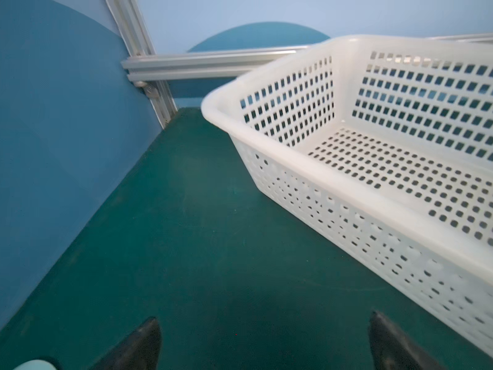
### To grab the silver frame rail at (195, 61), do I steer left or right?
Left

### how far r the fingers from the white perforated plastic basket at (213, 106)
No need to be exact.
16 cm

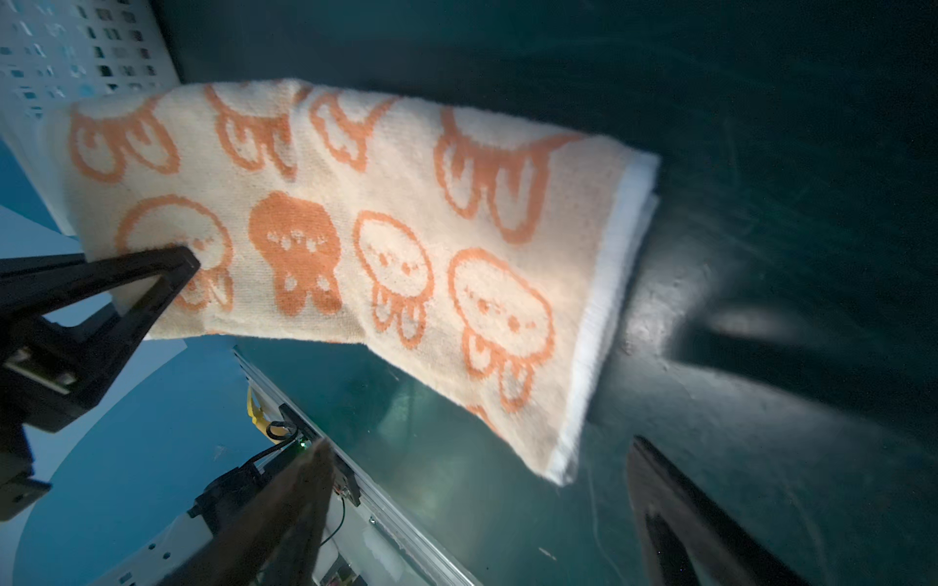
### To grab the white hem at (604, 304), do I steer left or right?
Right

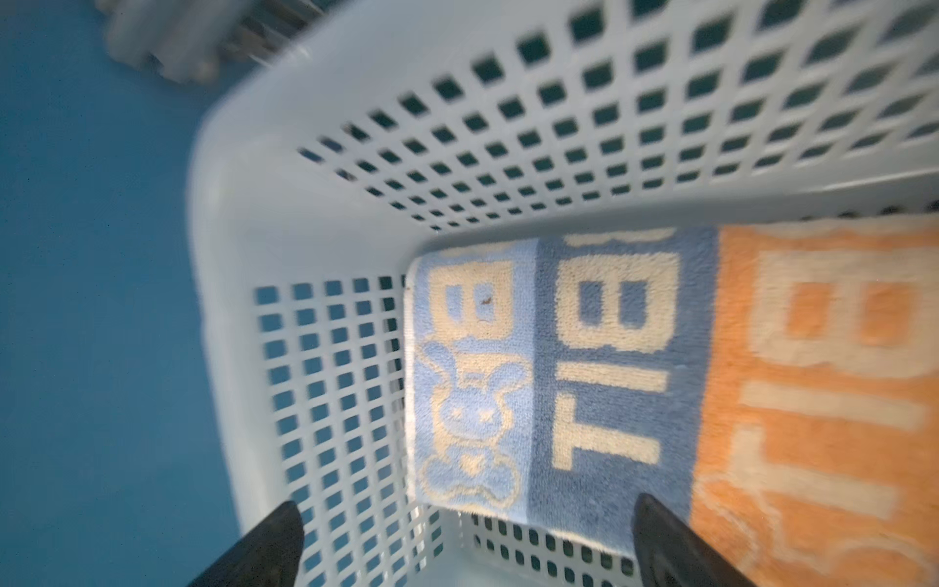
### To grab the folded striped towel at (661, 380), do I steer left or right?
Right

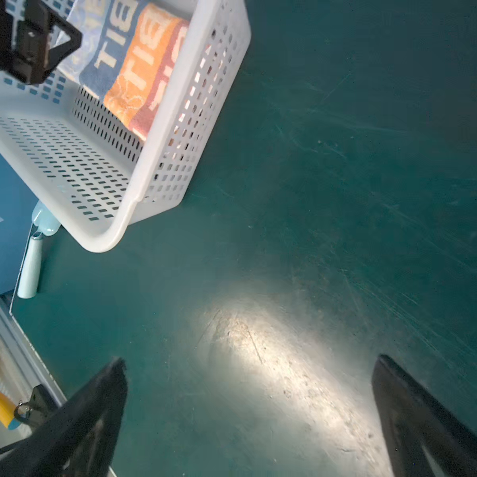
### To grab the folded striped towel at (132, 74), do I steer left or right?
Left

